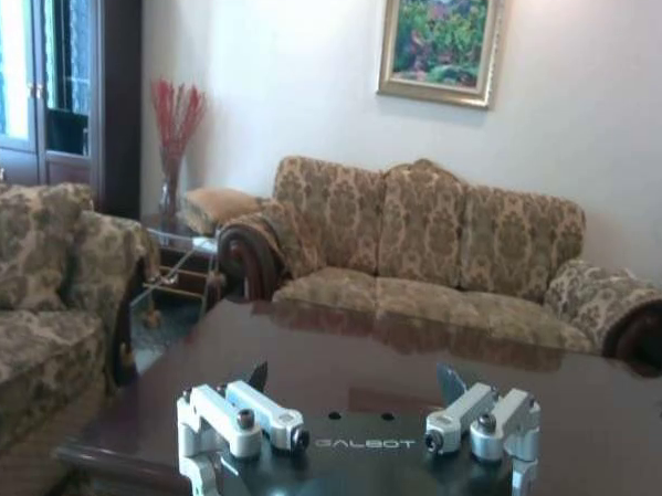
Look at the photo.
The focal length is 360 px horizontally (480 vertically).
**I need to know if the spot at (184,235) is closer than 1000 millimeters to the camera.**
No

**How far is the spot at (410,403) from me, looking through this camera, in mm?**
964 millimeters

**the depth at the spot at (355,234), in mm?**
2431 millimeters

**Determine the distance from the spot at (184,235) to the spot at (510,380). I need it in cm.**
199.3 centimeters

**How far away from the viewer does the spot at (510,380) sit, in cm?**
115.4 centimeters

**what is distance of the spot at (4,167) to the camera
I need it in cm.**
258.1 centimeters

